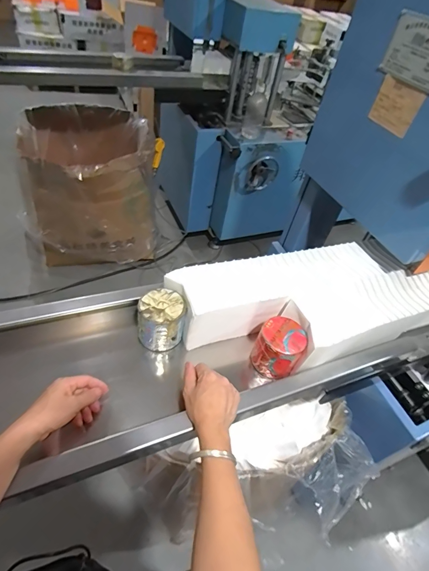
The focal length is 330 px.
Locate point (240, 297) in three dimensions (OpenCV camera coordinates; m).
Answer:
(0.049, 0.023, 0.627)

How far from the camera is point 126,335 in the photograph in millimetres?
718

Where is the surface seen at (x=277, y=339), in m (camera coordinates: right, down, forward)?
(0.113, 0.097, 0.600)

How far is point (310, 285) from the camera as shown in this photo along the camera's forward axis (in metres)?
0.69

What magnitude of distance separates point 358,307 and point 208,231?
160.0cm

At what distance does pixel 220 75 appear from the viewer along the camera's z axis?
162.0 centimetres

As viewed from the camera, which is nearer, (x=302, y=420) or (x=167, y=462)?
(x=167, y=462)

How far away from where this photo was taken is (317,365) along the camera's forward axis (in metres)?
0.63

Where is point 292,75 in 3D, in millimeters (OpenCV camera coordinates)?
(446, -1196, 1905)

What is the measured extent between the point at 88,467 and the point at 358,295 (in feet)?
1.87

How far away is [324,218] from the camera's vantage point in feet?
3.26

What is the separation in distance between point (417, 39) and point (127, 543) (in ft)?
4.93

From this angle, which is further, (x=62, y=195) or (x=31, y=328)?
(x=62, y=195)

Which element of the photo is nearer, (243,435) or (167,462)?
(167,462)

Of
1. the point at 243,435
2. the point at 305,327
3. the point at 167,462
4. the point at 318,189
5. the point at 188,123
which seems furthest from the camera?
the point at 188,123

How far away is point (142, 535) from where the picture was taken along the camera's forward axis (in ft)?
3.64

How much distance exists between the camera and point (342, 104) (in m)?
0.78

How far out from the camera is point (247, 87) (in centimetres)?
165.0

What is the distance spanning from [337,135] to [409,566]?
4.716ft

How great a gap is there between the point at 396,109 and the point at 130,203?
1255 millimetres

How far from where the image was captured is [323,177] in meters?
0.89

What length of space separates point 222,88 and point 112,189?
741mm

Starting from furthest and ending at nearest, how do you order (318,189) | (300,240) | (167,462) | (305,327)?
(300,240) → (318,189) → (167,462) → (305,327)
